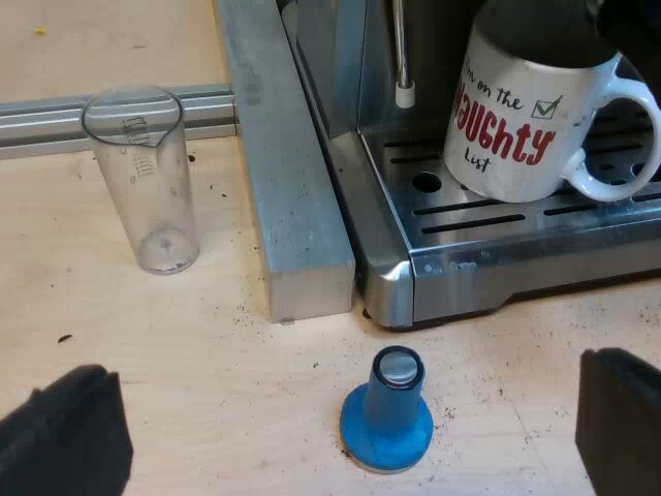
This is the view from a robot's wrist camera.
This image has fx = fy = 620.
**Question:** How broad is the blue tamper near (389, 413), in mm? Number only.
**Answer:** 47

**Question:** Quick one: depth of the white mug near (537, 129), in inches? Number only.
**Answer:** 13.5

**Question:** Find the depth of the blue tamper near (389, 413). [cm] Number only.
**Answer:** 30.5

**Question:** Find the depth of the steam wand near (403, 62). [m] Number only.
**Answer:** 0.383

